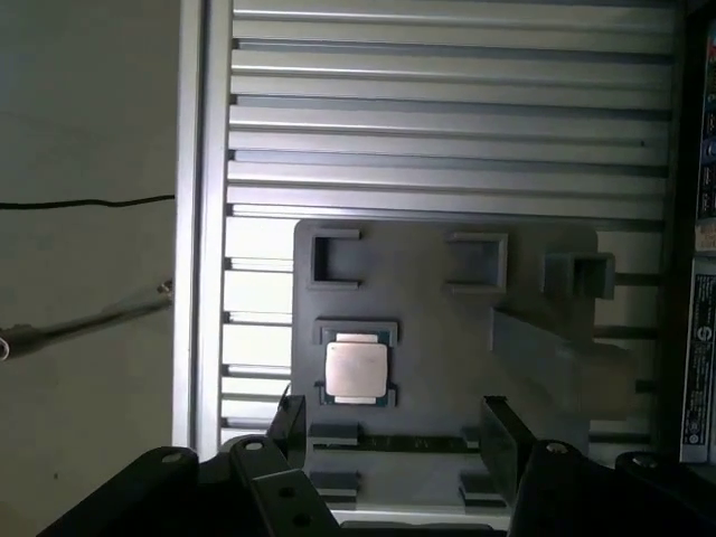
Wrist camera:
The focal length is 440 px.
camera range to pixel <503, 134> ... 31.7 cm
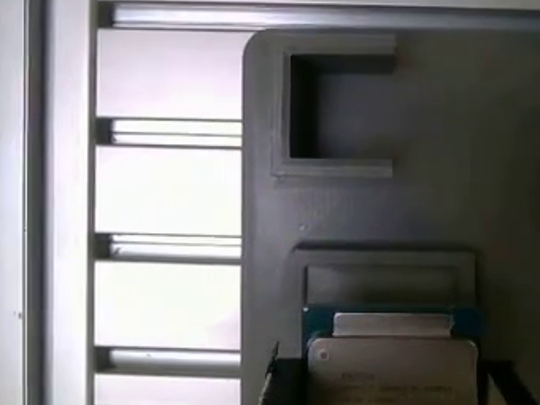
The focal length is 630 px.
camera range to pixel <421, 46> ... 20.0 cm
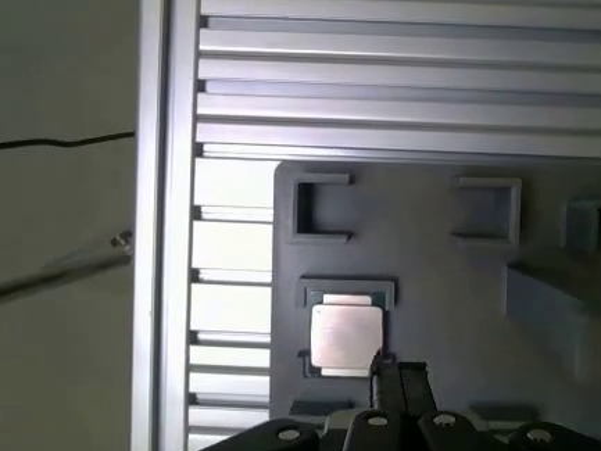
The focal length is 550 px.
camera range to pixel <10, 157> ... 125.2 cm
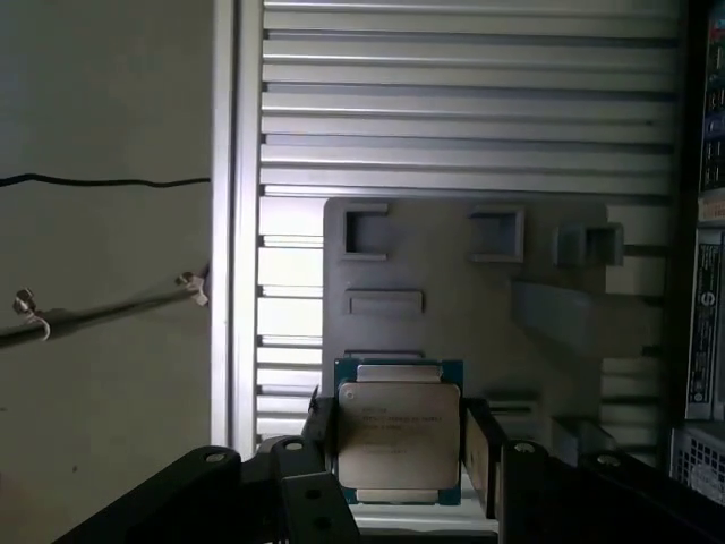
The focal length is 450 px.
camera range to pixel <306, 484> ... 9.7 cm
